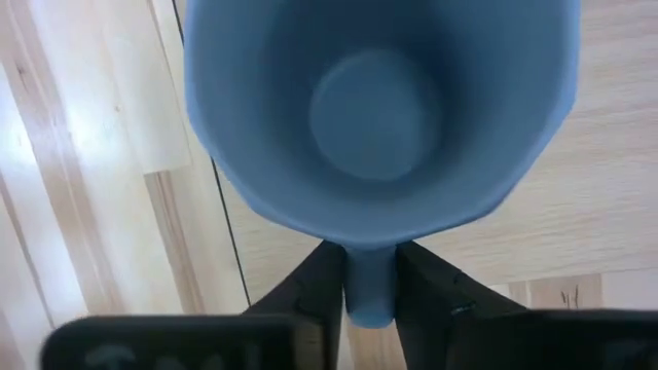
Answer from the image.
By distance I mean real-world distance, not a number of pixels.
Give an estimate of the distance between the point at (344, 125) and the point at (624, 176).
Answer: 141 mm
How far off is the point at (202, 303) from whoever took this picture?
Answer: 266 mm
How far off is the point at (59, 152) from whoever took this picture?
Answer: 260 mm
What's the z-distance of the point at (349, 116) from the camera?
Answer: 145 mm
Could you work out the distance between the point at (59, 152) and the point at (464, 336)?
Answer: 317 mm
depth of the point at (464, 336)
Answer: 56 mm
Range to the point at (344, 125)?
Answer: 146 mm
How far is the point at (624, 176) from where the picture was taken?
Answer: 163 mm
